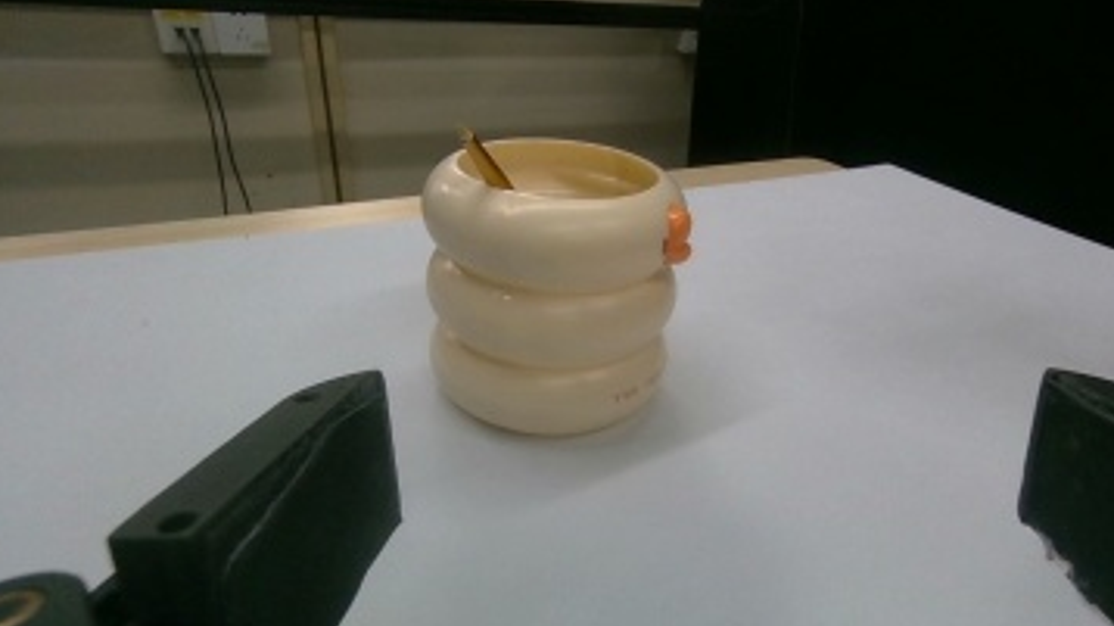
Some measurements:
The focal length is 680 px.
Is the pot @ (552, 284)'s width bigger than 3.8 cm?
Yes.

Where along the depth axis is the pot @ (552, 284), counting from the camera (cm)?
Approx. 23.6 cm.

